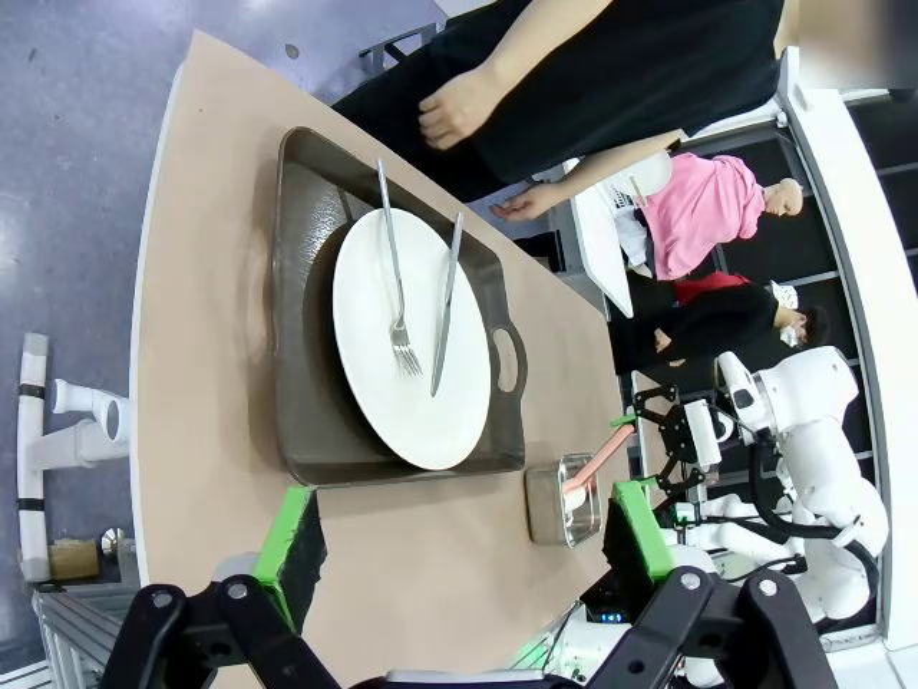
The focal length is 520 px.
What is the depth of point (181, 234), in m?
0.309
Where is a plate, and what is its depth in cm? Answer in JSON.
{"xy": [366, 330], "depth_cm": 44.2}
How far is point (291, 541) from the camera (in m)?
0.114
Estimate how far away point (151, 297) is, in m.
0.283
